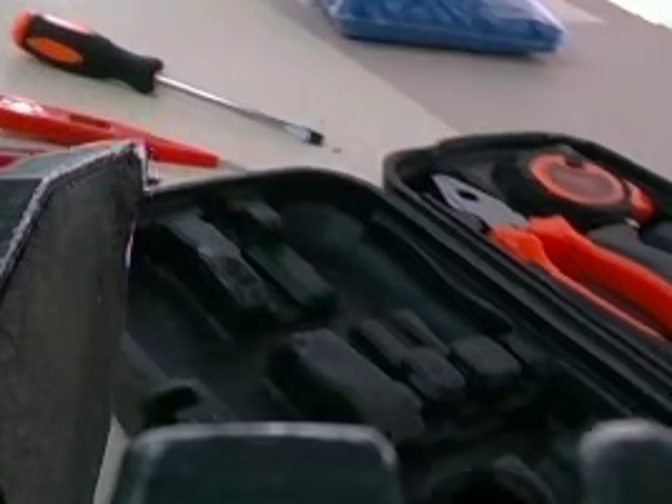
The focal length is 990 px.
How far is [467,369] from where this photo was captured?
31.0 centimetres

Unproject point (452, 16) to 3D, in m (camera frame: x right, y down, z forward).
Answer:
(0.080, -0.162, 0.665)

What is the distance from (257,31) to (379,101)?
128mm

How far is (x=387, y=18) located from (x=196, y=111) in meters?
0.193

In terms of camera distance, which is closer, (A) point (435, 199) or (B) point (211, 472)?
(B) point (211, 472)

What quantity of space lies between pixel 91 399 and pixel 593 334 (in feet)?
0.881

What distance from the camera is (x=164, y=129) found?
1.601 feet

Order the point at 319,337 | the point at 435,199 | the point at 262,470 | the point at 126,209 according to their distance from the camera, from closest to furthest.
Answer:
the point at 262,470, the point at 126,209, the point at 319,337, the point at 435,199

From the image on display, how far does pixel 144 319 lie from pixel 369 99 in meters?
0.283

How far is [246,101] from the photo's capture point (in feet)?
1.769

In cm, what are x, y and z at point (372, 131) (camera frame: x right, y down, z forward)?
(2.0, -6.6, 53.3)

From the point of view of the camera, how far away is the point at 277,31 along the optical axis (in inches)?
26.20

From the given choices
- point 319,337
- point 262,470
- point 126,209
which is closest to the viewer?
point 262,470

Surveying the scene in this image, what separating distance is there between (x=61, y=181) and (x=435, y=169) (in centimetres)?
36.3

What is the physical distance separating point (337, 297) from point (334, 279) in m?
0.011

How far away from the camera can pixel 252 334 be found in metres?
0.329

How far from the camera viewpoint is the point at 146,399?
0.877 feet

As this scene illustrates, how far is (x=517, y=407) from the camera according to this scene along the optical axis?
0.306 meters

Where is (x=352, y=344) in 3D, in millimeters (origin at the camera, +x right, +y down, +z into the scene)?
(6, 29, 325)

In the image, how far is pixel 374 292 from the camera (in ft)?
1.168

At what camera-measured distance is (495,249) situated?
1.204ft

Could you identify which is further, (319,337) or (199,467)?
(319,337)
